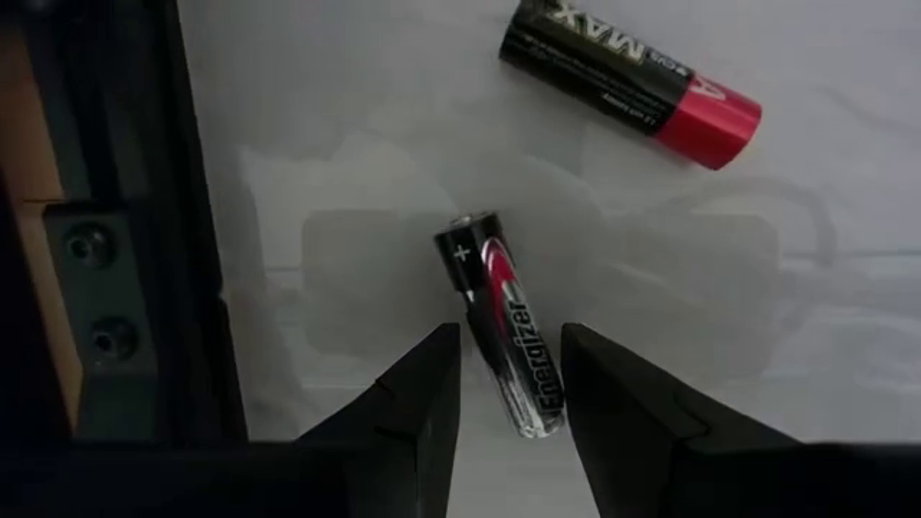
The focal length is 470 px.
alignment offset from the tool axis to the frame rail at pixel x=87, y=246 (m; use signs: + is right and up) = (-0.08, 0.03)
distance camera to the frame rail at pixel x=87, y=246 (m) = 0.08
